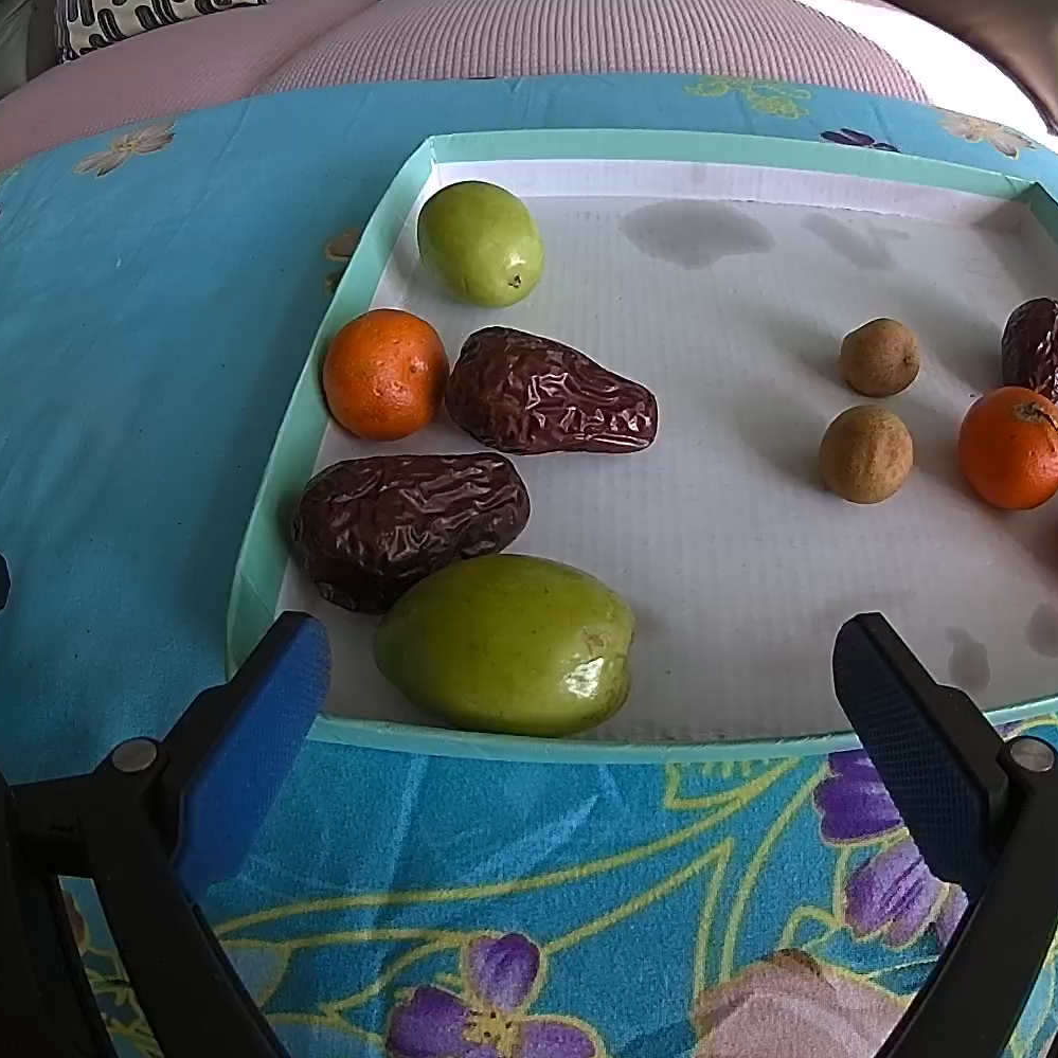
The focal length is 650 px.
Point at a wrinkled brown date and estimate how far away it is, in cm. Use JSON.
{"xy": [518, 392], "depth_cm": 16.2}
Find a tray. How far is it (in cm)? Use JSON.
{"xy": [713, 267], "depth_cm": 23.3}
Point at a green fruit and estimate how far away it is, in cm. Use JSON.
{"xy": [506, 645], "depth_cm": 11.2}
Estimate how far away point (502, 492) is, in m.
0.153
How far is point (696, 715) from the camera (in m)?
0.135
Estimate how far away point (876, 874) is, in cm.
10.8
